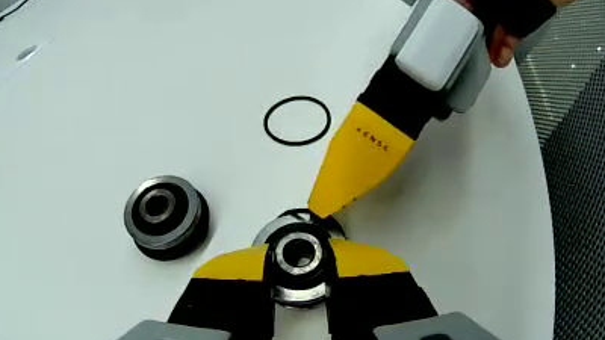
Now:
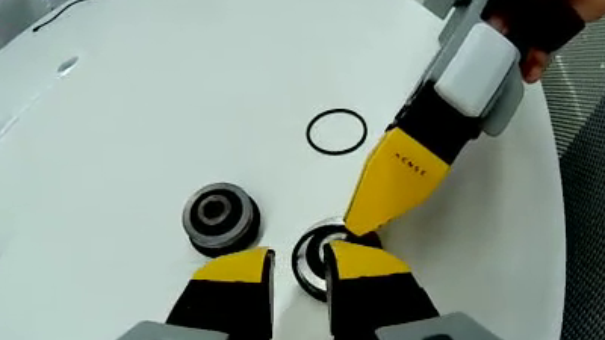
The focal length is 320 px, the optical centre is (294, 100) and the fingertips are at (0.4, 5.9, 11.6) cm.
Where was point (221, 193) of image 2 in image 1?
[165, 187]
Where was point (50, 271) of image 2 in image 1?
out of view
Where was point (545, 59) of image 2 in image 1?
[516, 44]
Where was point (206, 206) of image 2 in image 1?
[149, 202]
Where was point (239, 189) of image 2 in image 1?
[186, 182]
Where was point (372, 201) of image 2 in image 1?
[334, 183]
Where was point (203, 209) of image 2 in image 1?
[145, 205]
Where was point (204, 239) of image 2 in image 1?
[148, 239]
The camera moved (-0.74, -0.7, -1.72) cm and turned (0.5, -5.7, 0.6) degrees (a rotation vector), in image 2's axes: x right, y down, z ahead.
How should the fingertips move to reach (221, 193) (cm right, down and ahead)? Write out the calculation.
In image 1: (165, 187)
Lens distortion: too large to triangulate
Depth by eye ~ 17.7 cm
Right of the camera ~ -4.2 cm
Down from the camera ~ 5.4 cm
Offset = (right, down, depth) - fingertips = (-4.2, 5.4, 17.7) - (0.4, 5.9, 11.6) = (-4.6, -0.5, 6.1) cm
Is that point where the fingertips would close? no
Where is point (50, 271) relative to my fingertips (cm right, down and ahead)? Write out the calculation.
In image 1: out of view, so can't triangulate
Depth by eye ~ 15.5 cm
Right of the camera ~ -17.5 cm
Down from the camera ~ 12.3 cm
Offset = (right, down, depth) - fingertips = (-17.5, 12.3, 15.5) - (0.4, 5.9, 11.6) = (-17.9, 6.4, 3.9) cm
Is that point where the fingertips would close? no
